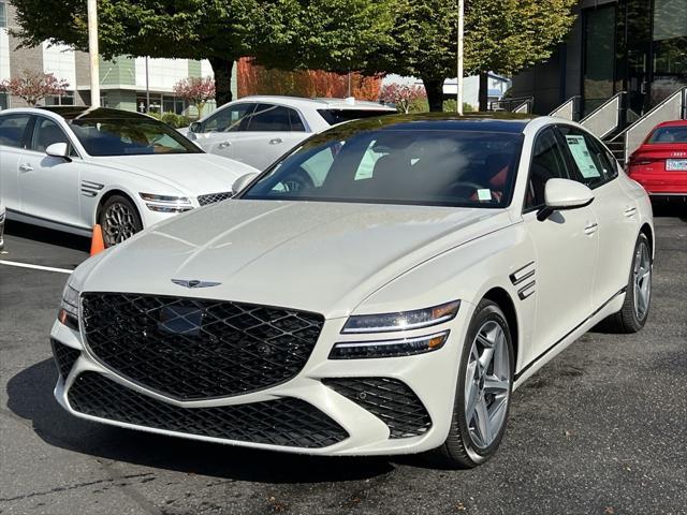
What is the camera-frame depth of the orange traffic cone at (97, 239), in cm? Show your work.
Edges: (97, 223), (93, 255)
Physical size parallel to the image plane ~ 24.4 cm
Size in pixels = sqrt((97 - 93)**2 + (255 - 223)**2) = 32 px
Focal length ~ 920 px
Distance = focal length * physical size / size in pixels = 920 * 24.4 / 32 = 701.5 cm
